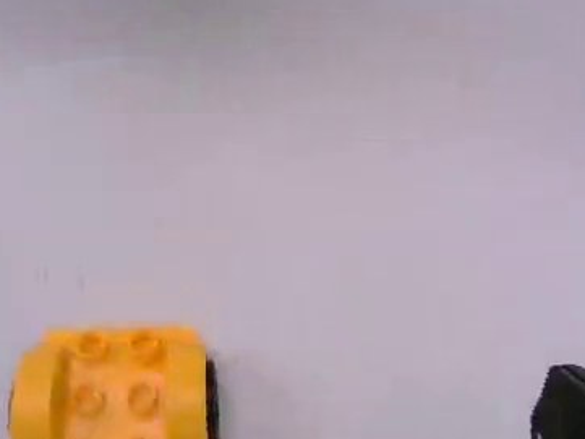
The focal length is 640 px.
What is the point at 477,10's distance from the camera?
0.32m

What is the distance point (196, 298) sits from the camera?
22.9 cm

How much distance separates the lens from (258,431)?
8.21 inches

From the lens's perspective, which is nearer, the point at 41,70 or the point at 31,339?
the point at 31,339

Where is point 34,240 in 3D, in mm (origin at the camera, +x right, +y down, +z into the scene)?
(-98, 8, 235)

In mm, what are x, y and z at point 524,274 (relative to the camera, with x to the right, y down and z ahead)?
(85, 20, 246)

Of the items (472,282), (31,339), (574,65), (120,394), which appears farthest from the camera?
(574,65)

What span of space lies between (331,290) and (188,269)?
0.173 ft

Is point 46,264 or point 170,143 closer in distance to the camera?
point 46,264

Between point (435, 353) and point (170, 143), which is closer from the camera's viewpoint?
point (435, 353)

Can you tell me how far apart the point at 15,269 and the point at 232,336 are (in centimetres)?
8.4

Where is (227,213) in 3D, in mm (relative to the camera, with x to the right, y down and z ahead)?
(-26, -3, 249)

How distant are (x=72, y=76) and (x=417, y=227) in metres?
0.17

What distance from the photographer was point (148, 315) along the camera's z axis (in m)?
0.23

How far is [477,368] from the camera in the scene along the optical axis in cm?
22.6

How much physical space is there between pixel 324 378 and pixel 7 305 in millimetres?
115

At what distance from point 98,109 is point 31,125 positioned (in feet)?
0.10

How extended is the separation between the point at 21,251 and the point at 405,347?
0.14m

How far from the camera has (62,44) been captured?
28.8 cm

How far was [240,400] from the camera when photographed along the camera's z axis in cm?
21.3

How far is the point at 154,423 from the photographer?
185mm

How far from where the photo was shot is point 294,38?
11.83 inches

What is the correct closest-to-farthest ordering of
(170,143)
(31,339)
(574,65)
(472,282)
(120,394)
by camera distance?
1. (120,394)
2. (31,339)
3. (472,282)
4. (170,143)
5. (574,65)
